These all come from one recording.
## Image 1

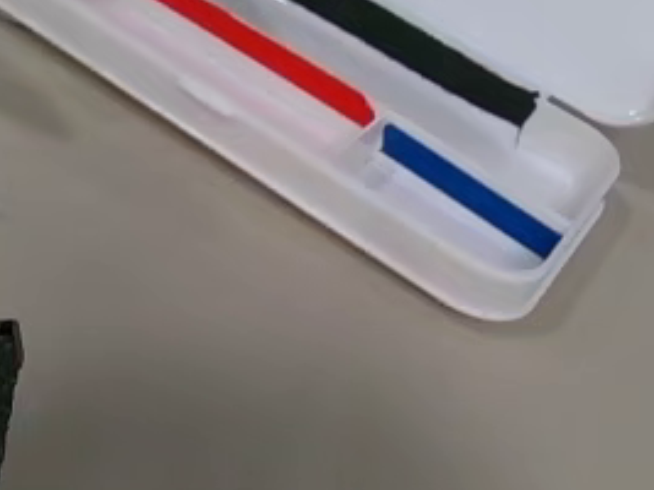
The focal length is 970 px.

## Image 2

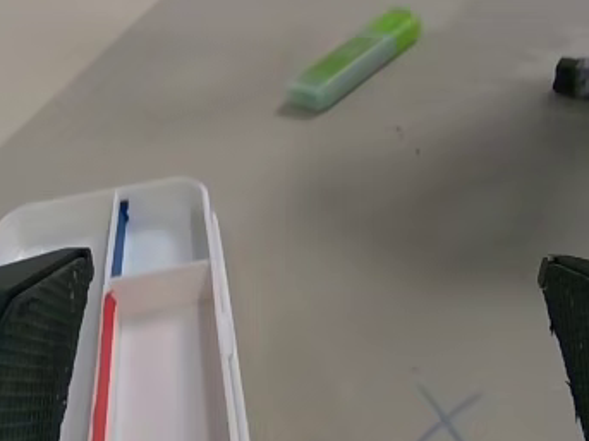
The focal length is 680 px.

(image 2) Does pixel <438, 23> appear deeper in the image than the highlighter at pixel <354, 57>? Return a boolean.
True
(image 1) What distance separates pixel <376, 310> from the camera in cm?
23.2 centimeters
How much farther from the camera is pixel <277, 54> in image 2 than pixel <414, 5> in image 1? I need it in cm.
13.6 centimeters
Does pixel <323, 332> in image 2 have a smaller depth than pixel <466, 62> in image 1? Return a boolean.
True
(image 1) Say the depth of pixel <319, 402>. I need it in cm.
20.6 centimeters
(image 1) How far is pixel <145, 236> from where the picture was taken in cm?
23.3 centimeters
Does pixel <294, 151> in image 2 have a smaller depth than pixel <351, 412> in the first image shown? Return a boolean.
False
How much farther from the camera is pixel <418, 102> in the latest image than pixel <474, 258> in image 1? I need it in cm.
11.0 centimeters
